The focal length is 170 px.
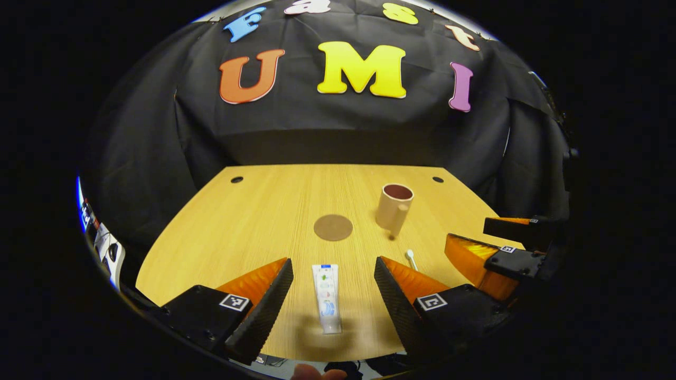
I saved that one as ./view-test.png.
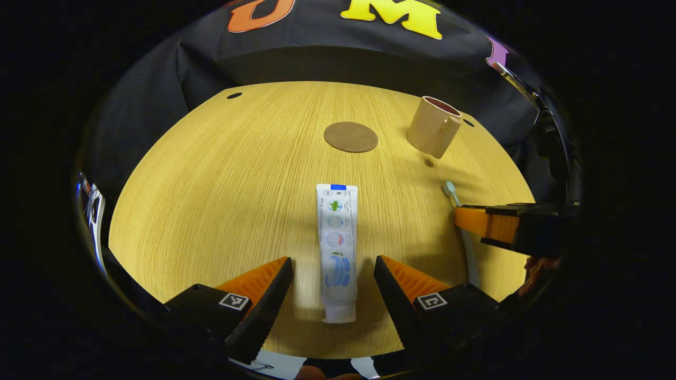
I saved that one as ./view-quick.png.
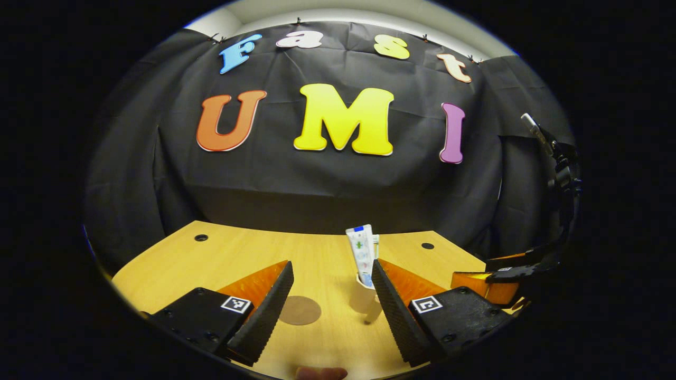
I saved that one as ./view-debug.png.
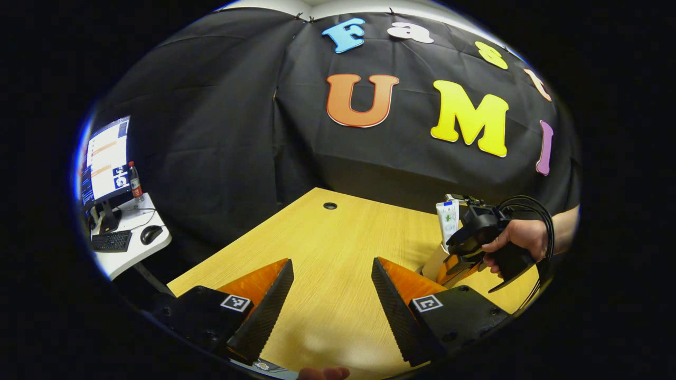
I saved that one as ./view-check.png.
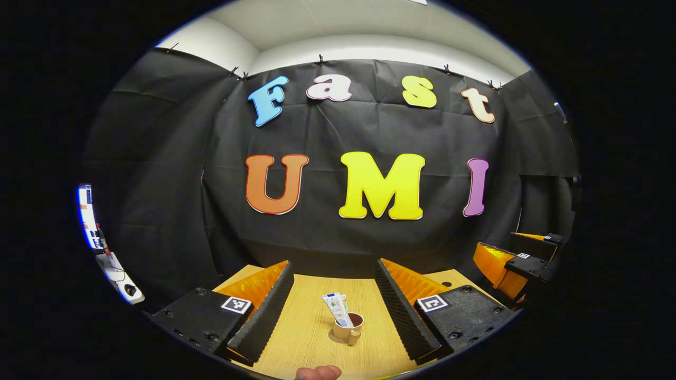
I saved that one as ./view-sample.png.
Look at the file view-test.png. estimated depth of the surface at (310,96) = 52 cm
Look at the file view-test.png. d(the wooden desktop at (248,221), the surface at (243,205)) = 8 cm
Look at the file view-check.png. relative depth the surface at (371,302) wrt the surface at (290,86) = -34 cm
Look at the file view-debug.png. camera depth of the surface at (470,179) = 61 cm
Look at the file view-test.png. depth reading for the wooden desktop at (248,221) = 38 cm
